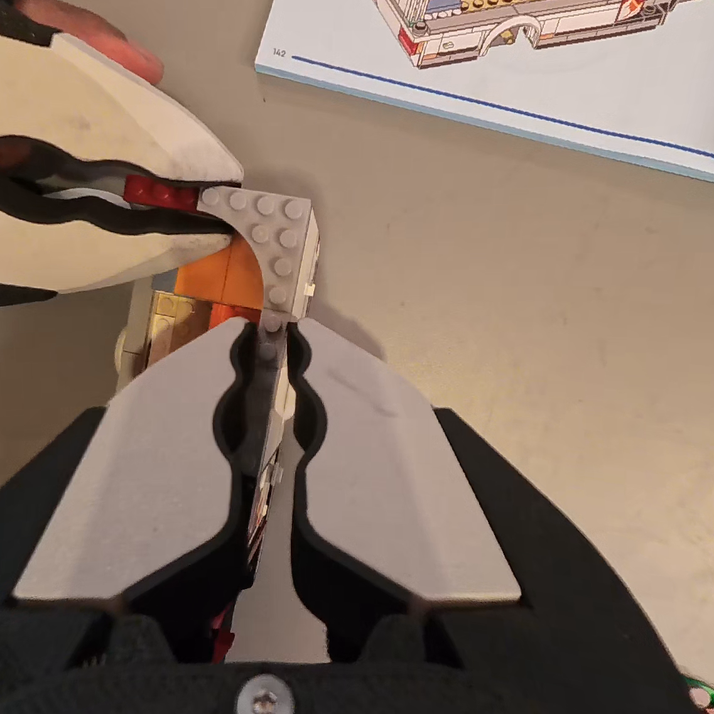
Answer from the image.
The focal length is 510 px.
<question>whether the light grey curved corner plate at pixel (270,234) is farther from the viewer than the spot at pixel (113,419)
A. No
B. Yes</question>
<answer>B</answer>
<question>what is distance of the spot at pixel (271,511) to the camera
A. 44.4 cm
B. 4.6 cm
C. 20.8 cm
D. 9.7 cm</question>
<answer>C</answer>
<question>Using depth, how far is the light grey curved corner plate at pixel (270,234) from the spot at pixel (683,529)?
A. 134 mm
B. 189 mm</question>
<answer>B</answer>
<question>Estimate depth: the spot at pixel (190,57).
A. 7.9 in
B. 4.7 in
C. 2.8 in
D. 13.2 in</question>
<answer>A</answer>
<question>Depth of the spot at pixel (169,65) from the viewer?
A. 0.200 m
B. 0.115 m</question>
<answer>A</answer>
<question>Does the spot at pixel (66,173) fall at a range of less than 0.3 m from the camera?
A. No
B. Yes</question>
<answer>B</answer>
